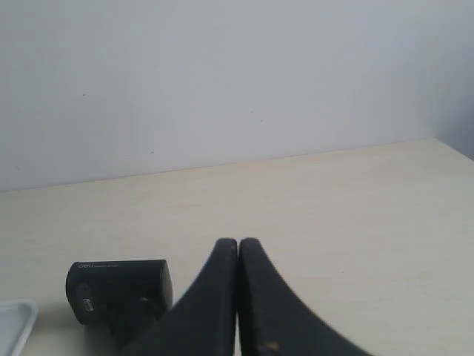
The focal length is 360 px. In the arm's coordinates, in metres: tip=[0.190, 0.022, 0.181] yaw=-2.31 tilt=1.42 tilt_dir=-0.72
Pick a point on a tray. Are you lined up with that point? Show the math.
Tray: pixel (13, 326)
Spot straight below the gripper: below the picture
Error right in the picture ~ -0.260 m
Error up in the picture ~ 0.168 m
Picture right, in the arm's axes = (cos(yaw), sin(yaw)) = (cos(-2.31), sin(-2.31)) = (-0.674, -0.739)
Picture up, in the arm's axes = (-sin(yaw), cos(yaw)) = (0.739, -0.674)
Move = error right * picture right + error up * picture up = -0.260 * (-0.674, -0.739) + 0.168 * (0.739, -0.674) = (0.299, 0.079) m
Target = tip + move = (0.190, 0.022) + (0.299, 0.079) = (0.489, 0.101) m
Distance to move = sqrt(0.299**2 + 0.079**2) = 0.309 m
Lined up (within 0.02 m)? 0.309 >= 0.02, so no
